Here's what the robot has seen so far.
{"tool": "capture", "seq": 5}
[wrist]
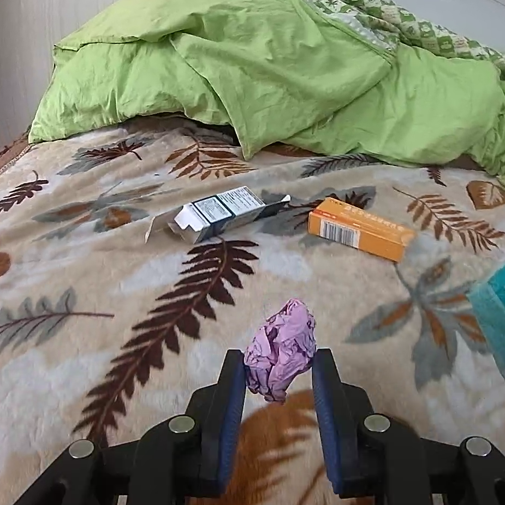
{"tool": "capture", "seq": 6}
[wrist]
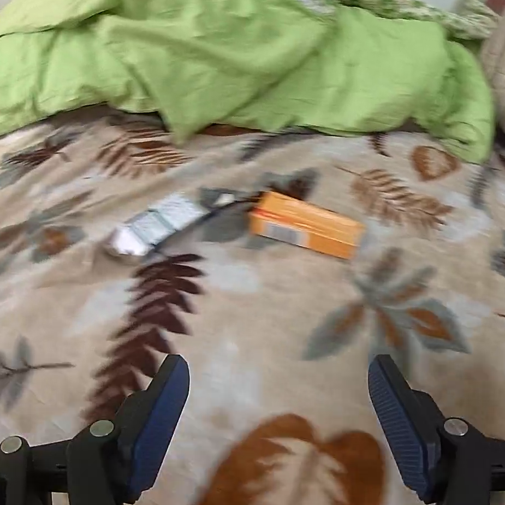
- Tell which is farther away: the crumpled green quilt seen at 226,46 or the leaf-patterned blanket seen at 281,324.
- The crumpled green quilt
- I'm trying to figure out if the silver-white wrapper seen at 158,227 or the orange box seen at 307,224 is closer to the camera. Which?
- The silver-white wrapper
